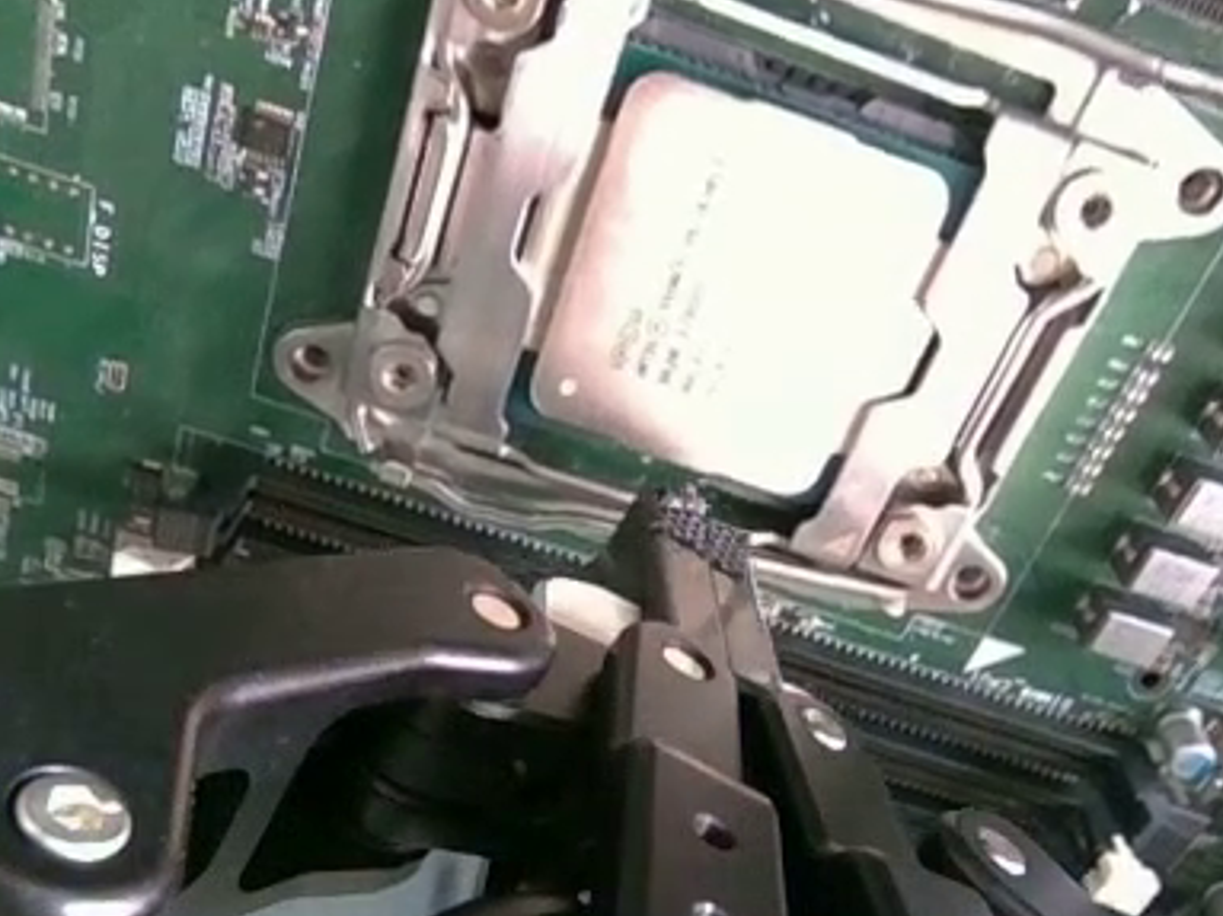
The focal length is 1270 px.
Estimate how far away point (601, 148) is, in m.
0.14
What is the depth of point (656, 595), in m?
0.14
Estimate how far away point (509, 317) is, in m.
0.15
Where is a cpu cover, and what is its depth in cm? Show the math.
Position in the image: (745, 247)
Opposite edges: (681, 464), (813, 122)
Size in pixels = √((813 - 681)² + (464 - 122)²) = 367 px
Actual size ≈ 4.2 cm
Depth = focal length × actual size / size in pixels = 1270 × 4.2 / 367 = 14.5 cm
